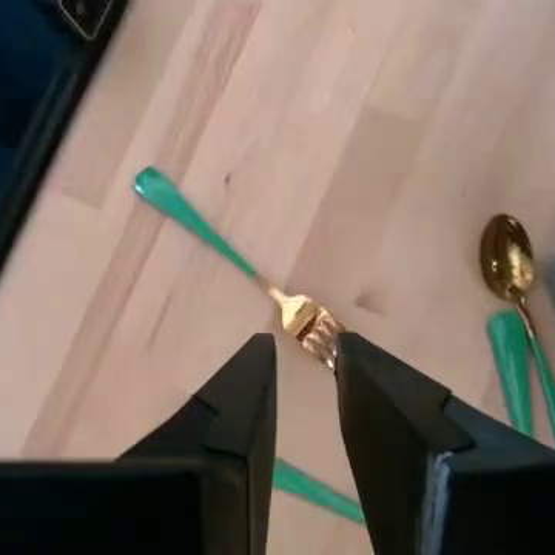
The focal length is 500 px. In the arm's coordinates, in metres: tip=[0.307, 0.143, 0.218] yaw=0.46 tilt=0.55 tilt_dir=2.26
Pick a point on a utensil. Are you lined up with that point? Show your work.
Utensil: at (312, 324)
Spot straight below the gripper: (322, 362)
Offset right in the image ≈ -0.006 m
Offset up in the image ≈ 0.024 m
Image right, in the arm's axes = (cos(yaw), sin(yaw)) = (cos(0.46), sin(0.46)) = (0.896, 0.444)
Image up, in the arm's axes = (-sin(yaw), cos(yaw)) = (-0.444, 0.896)
Move = offset right * image right + offset up * image up = -0.006 * (0.896, 0.444) + 0.024 * (-0.444, 0.896) = (-0.016, 0.019) m
Goal = tip + move = (0.307, 0.143) + (-0.016, 0.019) = (0.291, 0.162) m
Distance to move = sqrt((-0.016)^2 + 0.019^2) = 0.025 m
Lined up (within 0.02 m)? 0.025 >= 0.02, so no
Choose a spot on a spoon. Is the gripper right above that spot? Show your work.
Spoon: at (507, 248)
Spot straight below the gripper: (322, 362)
Offset right in the image ≈ 0.118 m
Offset up in the image ≈ 0.070 m
Image right, in the arm's axes = (cos(yaw), sin(yaw)) = (cos(0.46), sin(0.46)) = (0.896, 0.444)
Image up, in the arm's axes = (-sin(yaw), cos(yaw)) = (-0.444, 0.896)
Move = offset right * image right + offset up * image up = 0.118 * (0.896, 0.444) + 0.070 * (-0.444, 0.896) = (0.075, 0.115) m
Goal = tip + move = (0.307, 0.143) + (0.075, 0.115) = (0.382, 0.258) m
Distance to move = sqrt(0.075^2 + 0.115^2) = 0.137 m
Lined up (within 0.02 m)? 0.137 >= 0.02, so no
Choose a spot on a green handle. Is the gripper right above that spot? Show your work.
Green handle: at (154, 187)
Spot straight below the gripper: (322, 362)
Offset right in the image ≈ -0.111 m
Offset up in the image ≈ 0.119 m
Image right, in the arm's axes = (cos(yaw), sin(yaw)) = (cos(0.46), sin(0.46)) = (0.896, 0.444)
Image up, in the arm's axes = (-sin(yaw), cos(yaw)) = (-0.444, 0.896)
Move = offset right * image right + offset up * image up = -0.111 * (0.896, 0.444) + 0.119 * (-0.444, 0.896) = (-0.152, 0.057) m
Goal = tip + move = (0.307, 0.143) + (-0.152, 0.057) = (0.155, 0.200) m
Distance to move = sqrt((-0.152)^2 + 0.057^2) = 0.162 m
Lined up (within 0.02 m)? 0.162 >= 0.02, so no
